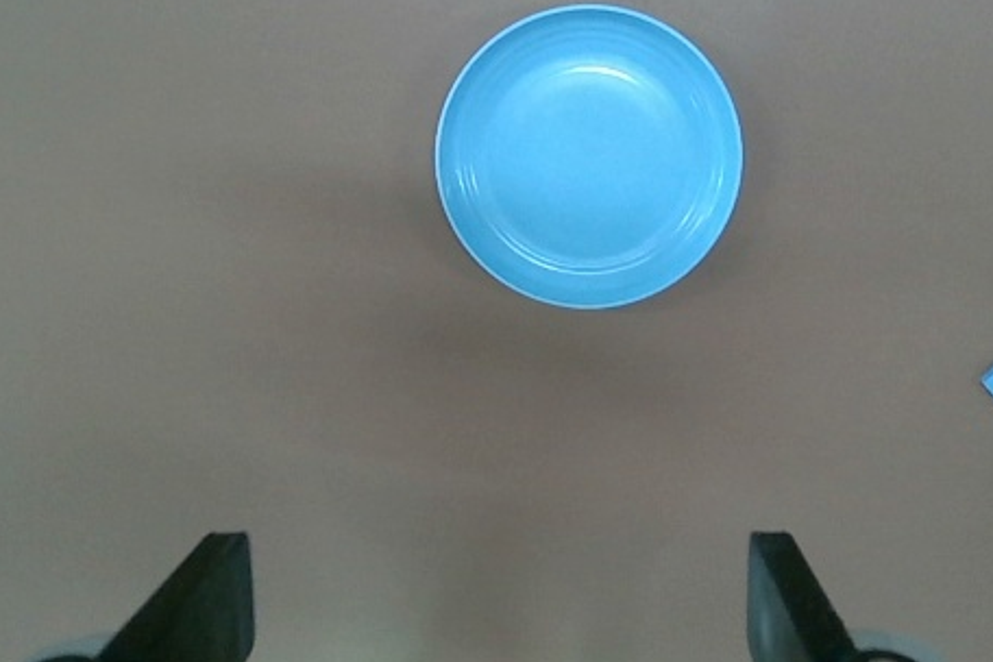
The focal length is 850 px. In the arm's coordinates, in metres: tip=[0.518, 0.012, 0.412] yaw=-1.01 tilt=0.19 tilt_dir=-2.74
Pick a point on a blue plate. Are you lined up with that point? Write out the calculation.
Blue plate: pixel (589, 136)
Where the gripper would land: (557, 159)
Gap right in the picture ≈ 0.021 m
Gap up in the picture ≈ 0.015 m
Picture right, in the arm's axes = (cos(yaw), sin(yaw)) = (cos(-1.01), sin(-1.01)) = (0.532, -0.847)
Picture up, in the arm's axes = (-sin(yaw), cos(yaw)) = (0.847, 0.532)
Move = gap right · picture right + gap up · picture up = 0.021 · (0.532, -0.847) + 0.015 · (0.847, 0.532) = (0.024, -0.010) m
Target = tip + move = (0.518, 0.012) + (0.024, -0.010) = (0.542, 0.002) m
Length of the move = √(0.024² + (-0.010)²) = 0.026 m
Lined up (within 0.02 m)? 0.026 ≥ 0.02, so no
